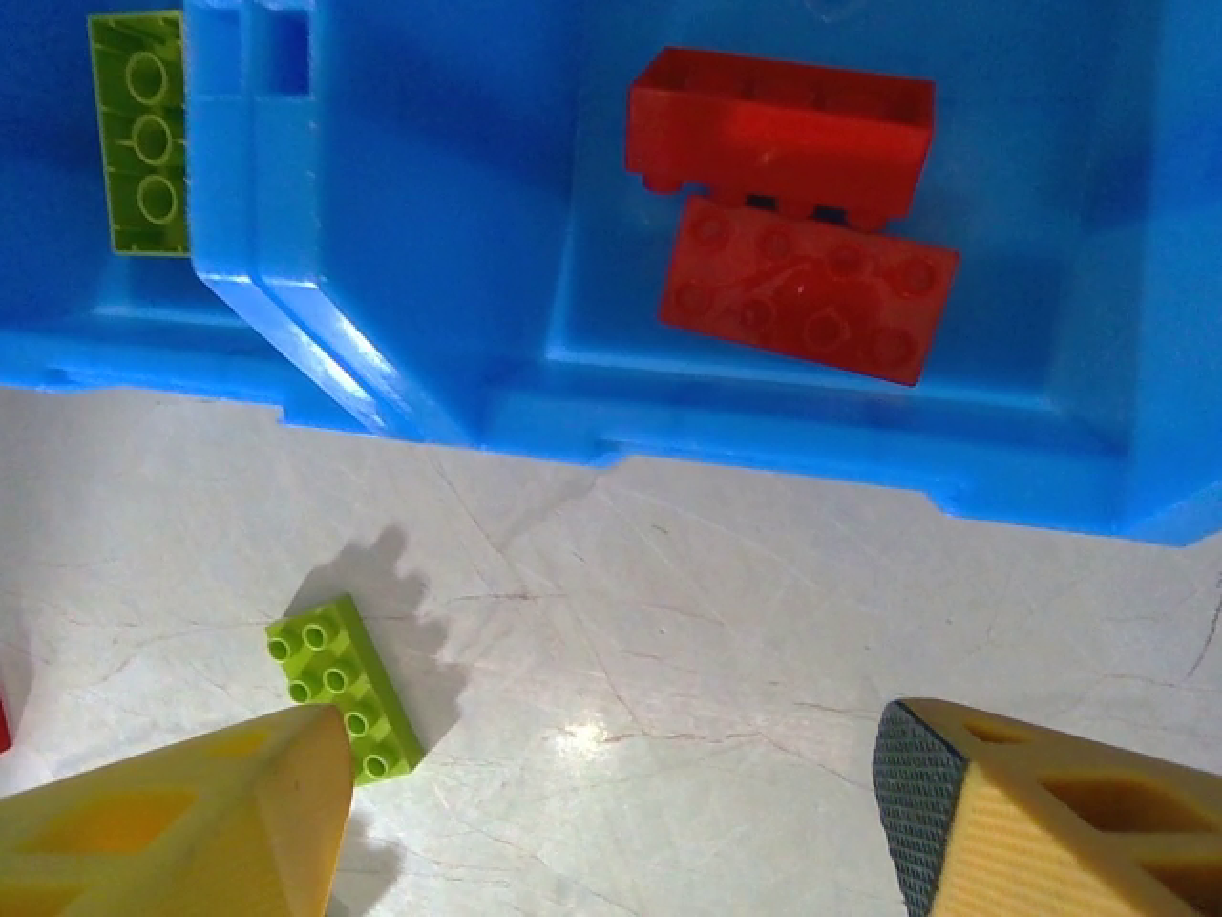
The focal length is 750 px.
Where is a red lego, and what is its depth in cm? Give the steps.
Pixel: (816, 291)
Edge pixels: (672, 256), (938, 319)
Size in pixels = sqrt((938 - 672)**2 + (319 - 256)**2) = 273 px
True size ~ 6.3 cm
Depth = focal length * true size / size in pixels = 750 * 6.3 / 273 = 17.3 cm
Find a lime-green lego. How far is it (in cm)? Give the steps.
Pixel: (325, 650)
Edge pixels: (304, 613), (383, 778)
Size in pixels = sqrt((383 - 304)**2 + (778 - 613)**2) = 183 px
True size ~ 6.2 cm
Depth = focal length * true size / size in pixels = 750 * 6.2 / 183 = 25.4 cm
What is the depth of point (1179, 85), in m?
0.139
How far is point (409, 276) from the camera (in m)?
0.129
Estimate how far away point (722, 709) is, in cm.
22.7
